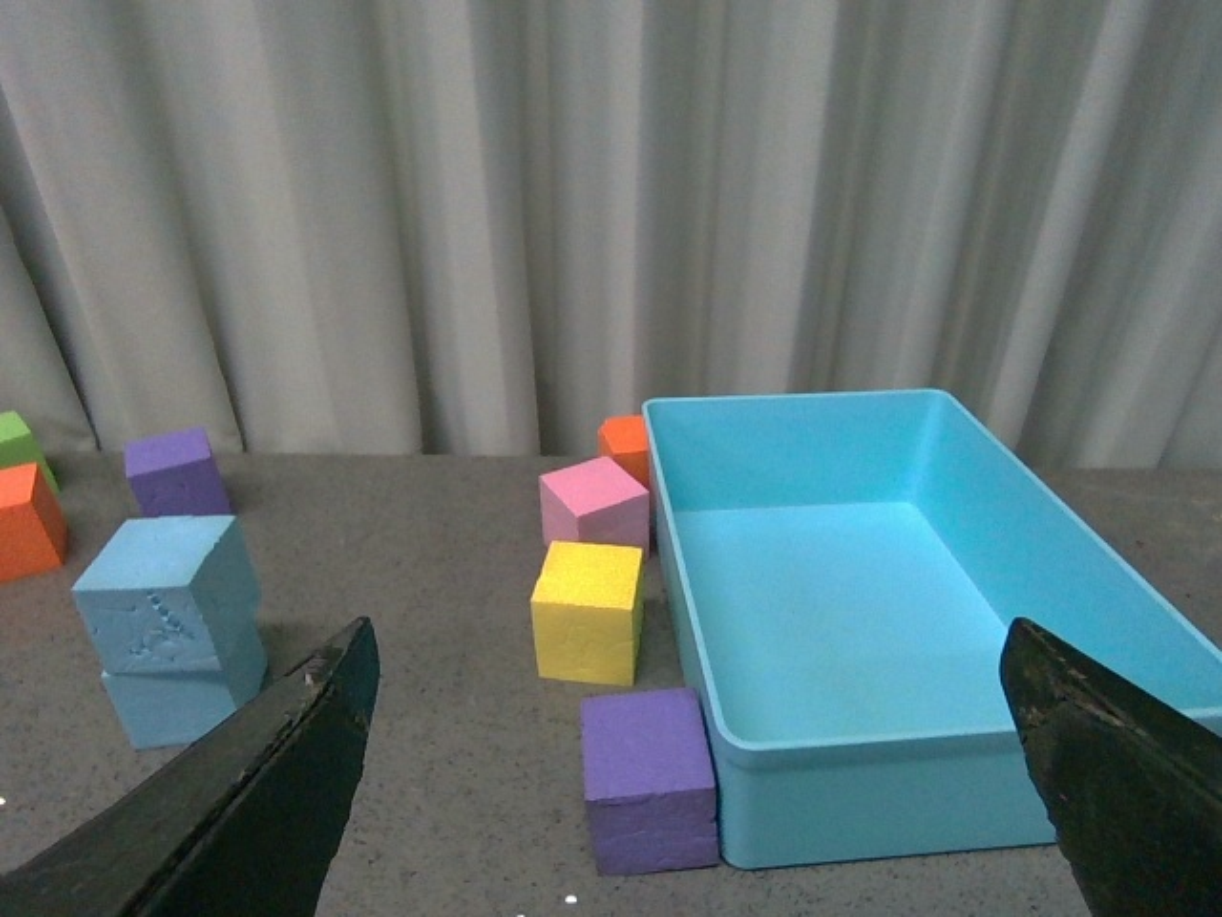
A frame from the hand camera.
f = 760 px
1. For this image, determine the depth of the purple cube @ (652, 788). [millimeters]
333 millimeters
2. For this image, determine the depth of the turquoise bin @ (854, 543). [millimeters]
590 millimeters
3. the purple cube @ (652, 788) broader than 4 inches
nope
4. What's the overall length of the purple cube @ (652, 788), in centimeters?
8.2 centimeters
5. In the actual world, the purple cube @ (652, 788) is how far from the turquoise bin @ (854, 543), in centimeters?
31.9 centimeters
